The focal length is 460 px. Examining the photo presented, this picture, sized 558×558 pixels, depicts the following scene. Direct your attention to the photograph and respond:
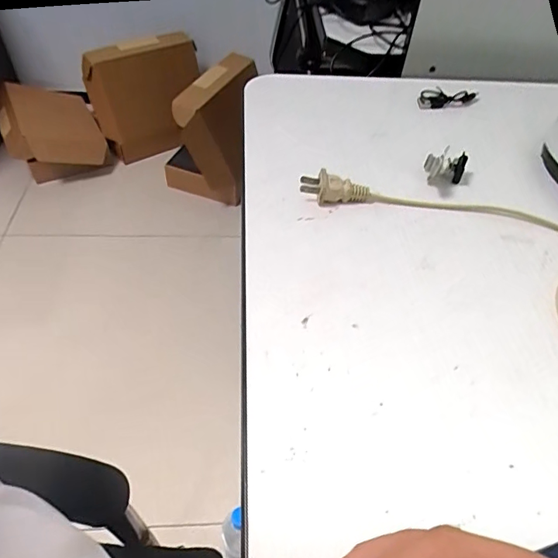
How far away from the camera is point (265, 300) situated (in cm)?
30.7

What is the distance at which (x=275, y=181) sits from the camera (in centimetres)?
38.2

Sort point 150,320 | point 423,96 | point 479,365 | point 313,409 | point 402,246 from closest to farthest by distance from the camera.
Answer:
point 313,409, point 479,365, point 402,246, point 423,96, point 150,320

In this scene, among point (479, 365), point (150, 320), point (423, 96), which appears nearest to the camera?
point (479, 365)

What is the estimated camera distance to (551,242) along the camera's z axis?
35.9cm

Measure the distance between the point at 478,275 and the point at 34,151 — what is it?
1.334 meters

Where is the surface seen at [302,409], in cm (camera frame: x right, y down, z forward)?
(1.3, 7.4, 26.0)

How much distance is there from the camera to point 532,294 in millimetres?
325

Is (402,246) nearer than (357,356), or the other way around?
(357,356)

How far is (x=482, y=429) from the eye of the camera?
0.259 metres

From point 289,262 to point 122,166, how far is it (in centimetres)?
128.0

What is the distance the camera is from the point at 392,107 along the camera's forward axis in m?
0.478

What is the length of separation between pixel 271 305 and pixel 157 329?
1299 millimetres

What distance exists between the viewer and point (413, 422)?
259mm

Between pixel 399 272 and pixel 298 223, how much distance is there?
0.284ft

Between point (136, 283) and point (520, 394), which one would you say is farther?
point (136, 283)

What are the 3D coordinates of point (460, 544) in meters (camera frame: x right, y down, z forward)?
(0.049, 0.071, 0.123)

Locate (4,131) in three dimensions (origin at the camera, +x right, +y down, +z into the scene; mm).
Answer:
(-827, -443, 1384)

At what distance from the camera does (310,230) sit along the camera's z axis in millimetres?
354

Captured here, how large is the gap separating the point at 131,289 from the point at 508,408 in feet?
4.324

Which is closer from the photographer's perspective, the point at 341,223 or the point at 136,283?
the point at 341,223

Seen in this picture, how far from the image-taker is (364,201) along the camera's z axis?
376 millimetres

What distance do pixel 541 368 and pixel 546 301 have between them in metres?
0.055
